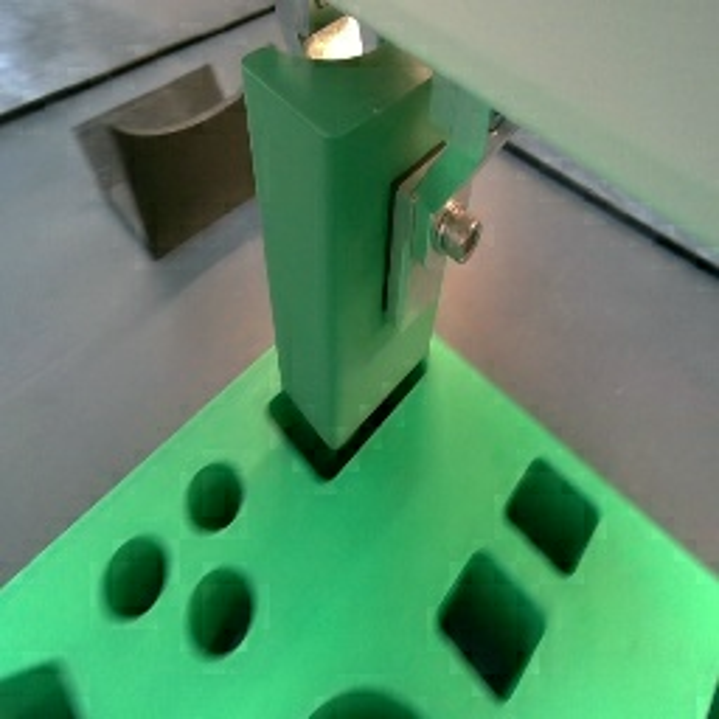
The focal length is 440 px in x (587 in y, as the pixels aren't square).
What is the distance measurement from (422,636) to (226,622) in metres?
0.072

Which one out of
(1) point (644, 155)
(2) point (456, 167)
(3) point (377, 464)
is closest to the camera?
(1) point (644, 155)

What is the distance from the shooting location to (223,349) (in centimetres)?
26.3

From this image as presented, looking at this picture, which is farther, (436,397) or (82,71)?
(82,71)

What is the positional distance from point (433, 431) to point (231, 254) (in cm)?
19.2

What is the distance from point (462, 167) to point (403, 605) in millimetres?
101

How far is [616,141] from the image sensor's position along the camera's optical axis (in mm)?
62

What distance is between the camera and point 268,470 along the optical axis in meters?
0.166

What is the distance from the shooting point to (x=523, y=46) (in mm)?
66

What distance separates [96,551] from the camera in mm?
150

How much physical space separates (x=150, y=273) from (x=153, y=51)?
27.3 cm

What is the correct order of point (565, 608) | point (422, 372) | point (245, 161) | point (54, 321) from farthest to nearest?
point (245, 161), point (54, 321), point (422, 372), point (565, 608)

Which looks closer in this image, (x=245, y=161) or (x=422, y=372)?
(x=422, y=372)

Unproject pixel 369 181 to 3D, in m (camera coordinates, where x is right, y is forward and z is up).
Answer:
(0.005, 0.114, 0.035)

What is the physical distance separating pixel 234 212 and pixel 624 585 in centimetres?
29.5

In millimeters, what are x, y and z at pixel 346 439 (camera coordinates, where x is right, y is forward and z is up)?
(-2, 171, -22)

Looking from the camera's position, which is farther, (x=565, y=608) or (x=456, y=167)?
(x=565, y=608)

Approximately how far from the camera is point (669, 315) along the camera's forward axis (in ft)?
0.894

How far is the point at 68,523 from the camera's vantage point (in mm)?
209

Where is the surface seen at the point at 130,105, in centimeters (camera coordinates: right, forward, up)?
(-17.3, 34.2, 15.1)

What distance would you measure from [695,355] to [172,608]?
29.2cm

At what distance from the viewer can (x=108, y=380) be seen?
252 millimetres

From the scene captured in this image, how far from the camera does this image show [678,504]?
21.1 cm
